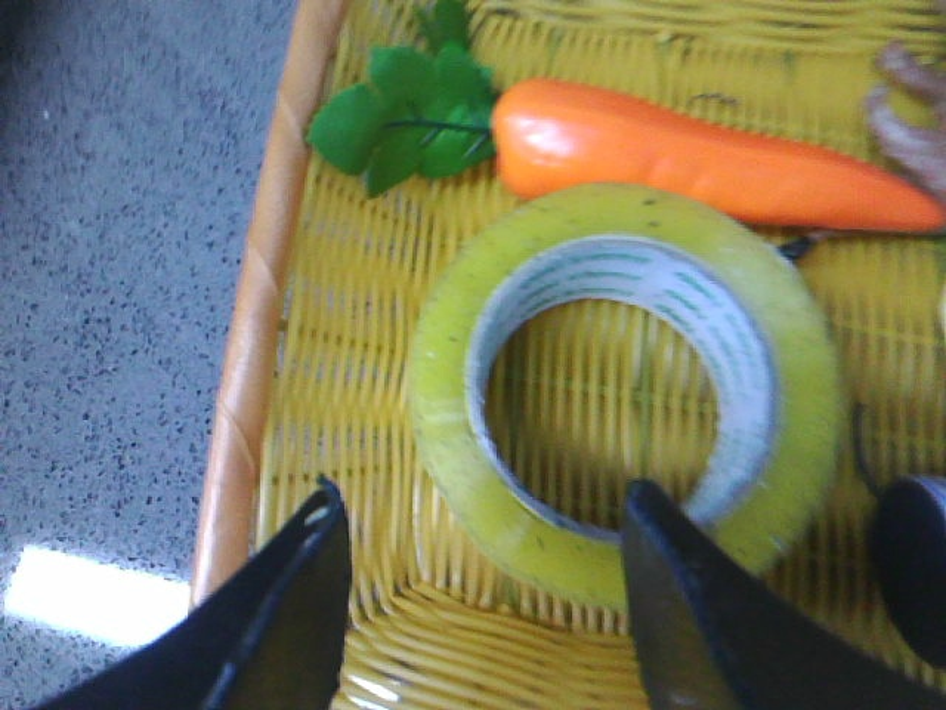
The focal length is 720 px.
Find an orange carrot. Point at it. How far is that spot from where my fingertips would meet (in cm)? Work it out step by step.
Where the fingertips would meet: pixel (483, 536), depth ≈ 11.7 cm
Orange carrot: pixel (710, 157), depth ≈ 23.1 cm
Forward = object depth - fingertip depth = 23.1 - 11.7 = 11.4 cm
Right of the fingertips ≈ 7.3 cm
Down from the fingertips ≈ -8.9 cm
Total distance = sqrt(forward^2 + right^2 + down^2) = sqrt(11.4^2 + 7.3^2 + (-8.9)^2) = 16.2 cm
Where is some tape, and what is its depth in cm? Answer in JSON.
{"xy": [621, 391], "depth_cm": 24.2}
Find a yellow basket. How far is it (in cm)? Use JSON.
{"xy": [281, 296], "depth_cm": 20.1}
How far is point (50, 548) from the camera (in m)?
0.247
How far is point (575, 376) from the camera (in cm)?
24.4
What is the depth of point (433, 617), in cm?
21.2
